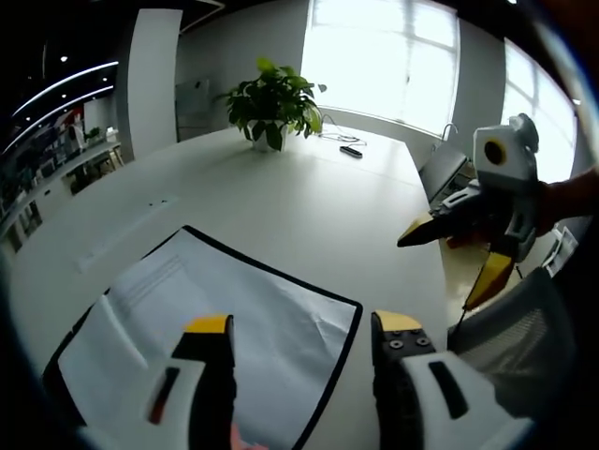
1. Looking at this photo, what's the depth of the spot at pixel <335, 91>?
around 184.6 centimeters
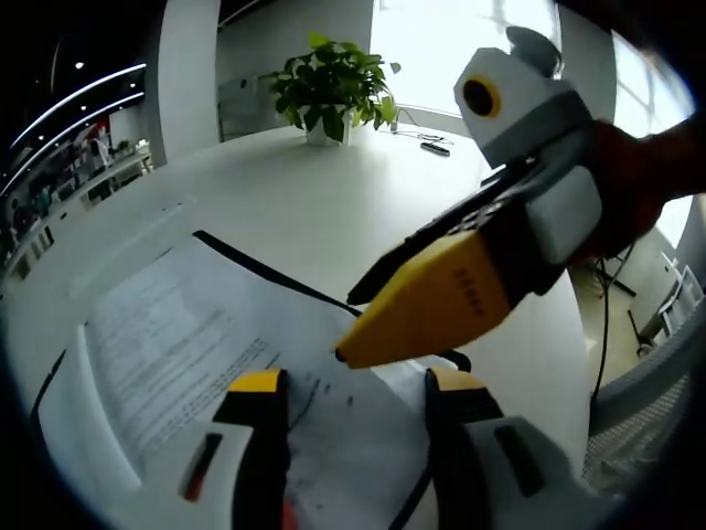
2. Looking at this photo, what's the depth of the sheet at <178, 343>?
around 12.1 centimeters
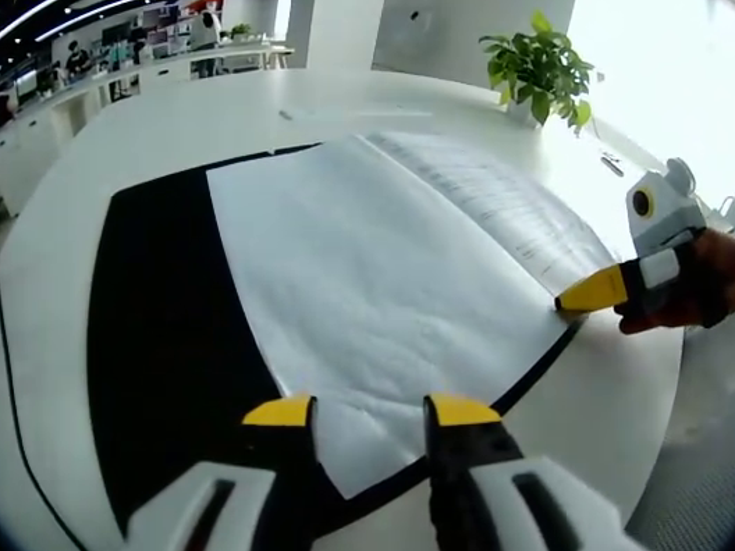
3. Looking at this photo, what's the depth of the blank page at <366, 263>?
around 18.7 centimeters
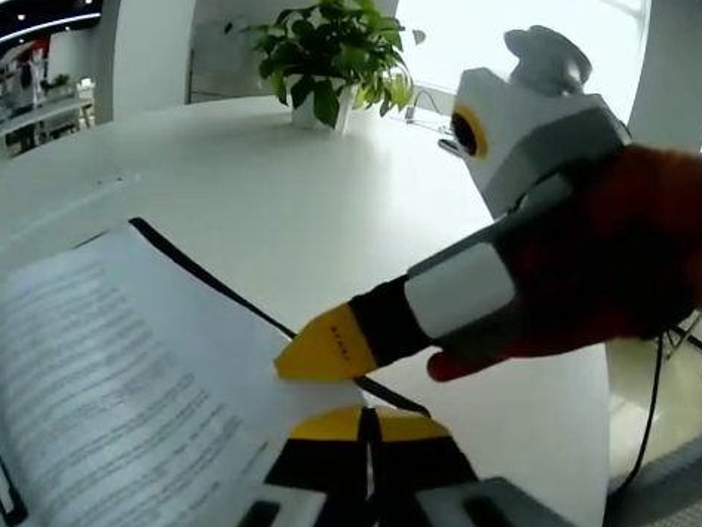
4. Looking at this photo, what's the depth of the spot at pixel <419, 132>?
around 86.6 centimeters
